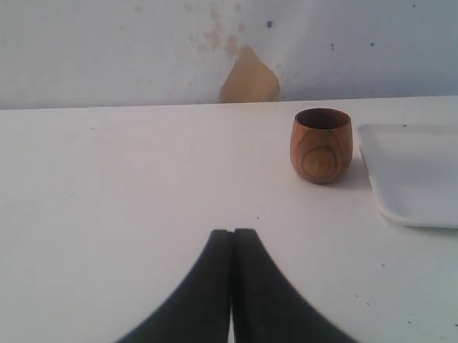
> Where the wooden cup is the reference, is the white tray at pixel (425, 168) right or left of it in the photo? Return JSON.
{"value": "right"}
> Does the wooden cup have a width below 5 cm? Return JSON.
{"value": false}
